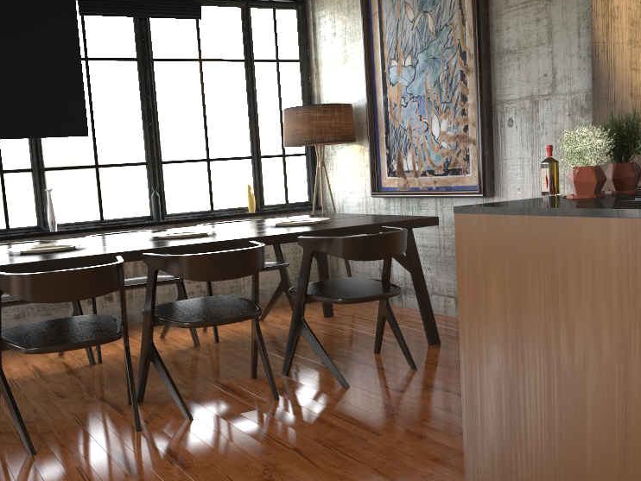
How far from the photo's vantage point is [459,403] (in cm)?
453

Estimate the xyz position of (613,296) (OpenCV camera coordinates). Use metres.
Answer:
(0.88, 0.17, 2.32)

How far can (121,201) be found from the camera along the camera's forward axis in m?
7.65

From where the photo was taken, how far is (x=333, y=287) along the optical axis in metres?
5.39

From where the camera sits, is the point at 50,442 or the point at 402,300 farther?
the point at 402,300

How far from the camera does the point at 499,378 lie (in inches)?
109

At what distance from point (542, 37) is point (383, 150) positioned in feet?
7.02

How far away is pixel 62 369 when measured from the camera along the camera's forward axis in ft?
19.4

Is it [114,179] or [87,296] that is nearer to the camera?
[87,296]

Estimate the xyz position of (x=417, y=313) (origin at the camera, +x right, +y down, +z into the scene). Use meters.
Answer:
(0.92, 0.70, 7.30)

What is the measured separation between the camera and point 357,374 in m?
5.30

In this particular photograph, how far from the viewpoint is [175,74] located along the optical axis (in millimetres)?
7884

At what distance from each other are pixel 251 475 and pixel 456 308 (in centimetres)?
375

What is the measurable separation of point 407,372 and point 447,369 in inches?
11.0

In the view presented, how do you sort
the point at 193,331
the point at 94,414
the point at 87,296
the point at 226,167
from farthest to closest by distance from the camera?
the point at 226,167 → the point at 193,331 → the point at 94,414 → the point at 87,296

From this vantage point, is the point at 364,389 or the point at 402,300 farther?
the point at 402,300

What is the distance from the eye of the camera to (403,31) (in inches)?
282

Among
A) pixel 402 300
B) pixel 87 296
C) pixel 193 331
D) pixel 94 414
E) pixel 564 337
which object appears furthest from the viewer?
pixel 402 300

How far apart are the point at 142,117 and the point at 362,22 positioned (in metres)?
2.39

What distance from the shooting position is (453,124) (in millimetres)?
6692

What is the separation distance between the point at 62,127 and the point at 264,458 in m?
4.61

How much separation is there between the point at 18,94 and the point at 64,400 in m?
3.30

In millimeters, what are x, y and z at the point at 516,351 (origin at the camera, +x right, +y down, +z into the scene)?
(682, 390, 2691)
